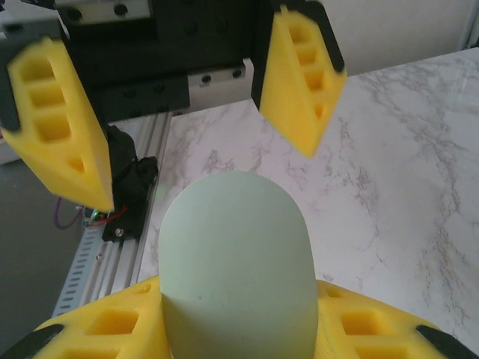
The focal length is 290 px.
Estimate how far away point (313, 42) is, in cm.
13.2
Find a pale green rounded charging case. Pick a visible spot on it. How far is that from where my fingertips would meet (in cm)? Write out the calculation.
Where the fingertips would meet: at (243, 290), depth: about 9.4 cm
Pale green rounded charging case: at (238, 283), depth: about 7.2 cm
Ahead = object depth - fingertip depth = 7.2 - 9.4 = -2.2 cm
Right of the fingertips: about -0.2 cm
Down from the fingertips: about -1.0 cm
Distance = sqrt(ahead^2 + right^2 + down^2) = sqrt((-2.2)^2 + (-0.2)^2 + (-1.0)^2) = 2.4 cm
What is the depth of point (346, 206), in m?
0.44
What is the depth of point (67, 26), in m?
0.13
